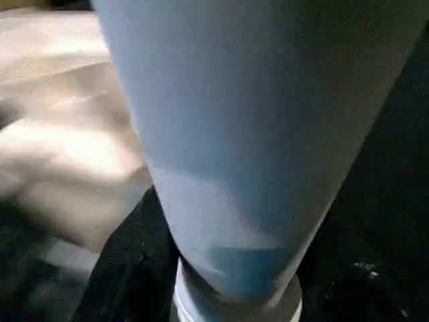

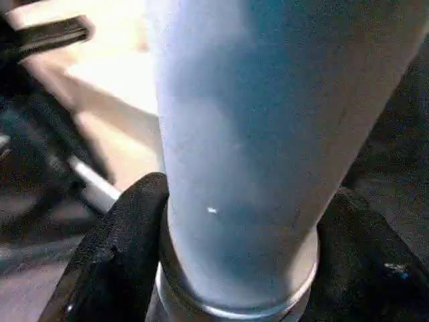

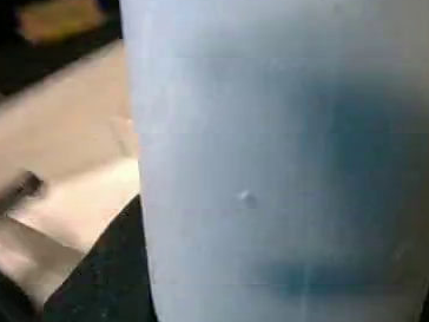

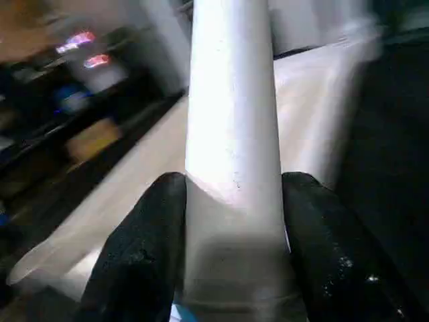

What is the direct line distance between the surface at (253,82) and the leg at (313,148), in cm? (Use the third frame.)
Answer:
Estimated: 1.0 cm.
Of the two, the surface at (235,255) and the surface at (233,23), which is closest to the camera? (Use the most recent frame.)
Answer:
The surface at (235,255) is in front.
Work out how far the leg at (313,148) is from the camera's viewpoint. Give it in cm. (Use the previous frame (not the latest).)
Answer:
Depth: 4.9 cm.
